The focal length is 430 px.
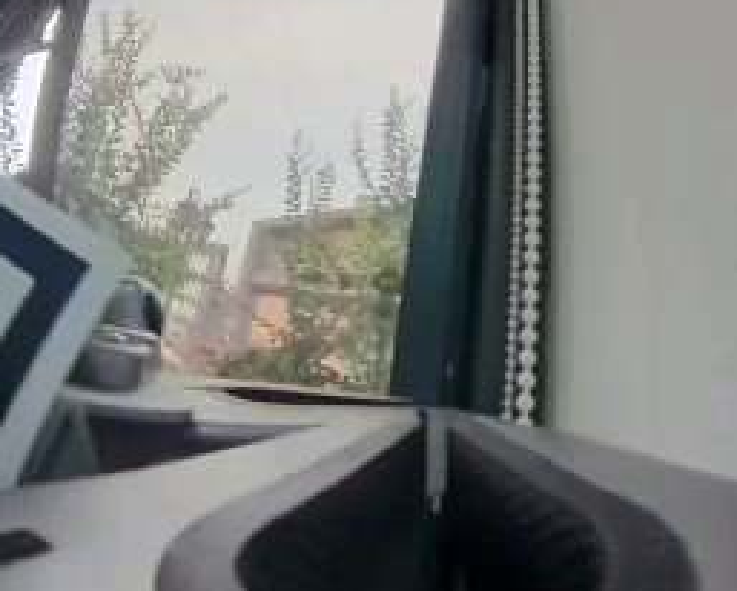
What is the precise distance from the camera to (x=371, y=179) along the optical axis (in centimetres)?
50.1

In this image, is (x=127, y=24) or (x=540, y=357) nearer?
(x=540, y=357)

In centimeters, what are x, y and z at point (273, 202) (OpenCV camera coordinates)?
(-11.7, -11.1, 52.2)

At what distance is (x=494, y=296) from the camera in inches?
8.59

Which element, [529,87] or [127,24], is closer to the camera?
[529,87]

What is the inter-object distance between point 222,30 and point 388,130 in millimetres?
291

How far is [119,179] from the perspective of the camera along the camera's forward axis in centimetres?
56.7

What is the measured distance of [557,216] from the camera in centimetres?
21.8

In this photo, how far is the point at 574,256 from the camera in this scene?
0.19 m

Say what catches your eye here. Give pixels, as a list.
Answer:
- chain (526, 253)

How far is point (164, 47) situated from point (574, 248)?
62.9 centimetres

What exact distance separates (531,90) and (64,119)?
695 mm

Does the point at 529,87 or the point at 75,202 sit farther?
the point at 75,202

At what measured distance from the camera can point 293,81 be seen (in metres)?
0.51

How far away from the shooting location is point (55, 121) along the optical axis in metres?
0.59

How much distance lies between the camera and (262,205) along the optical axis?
0.53 metres

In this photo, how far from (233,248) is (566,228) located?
0.42 meters

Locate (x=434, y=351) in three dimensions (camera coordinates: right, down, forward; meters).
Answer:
(0.037, 0.033, 0.250)
